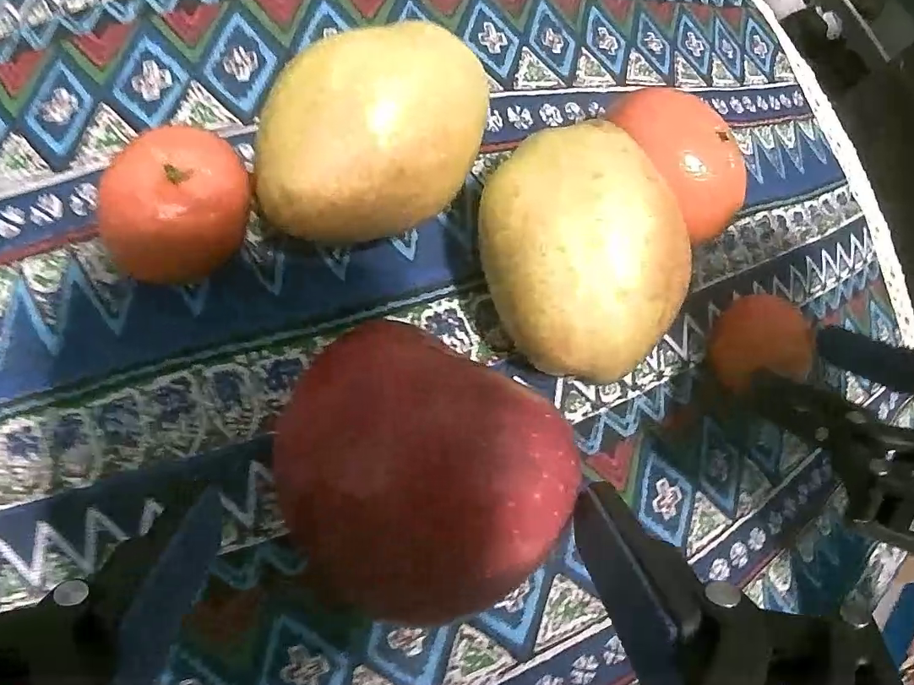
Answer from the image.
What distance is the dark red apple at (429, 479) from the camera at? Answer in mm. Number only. 93
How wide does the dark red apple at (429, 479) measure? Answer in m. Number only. 0.063
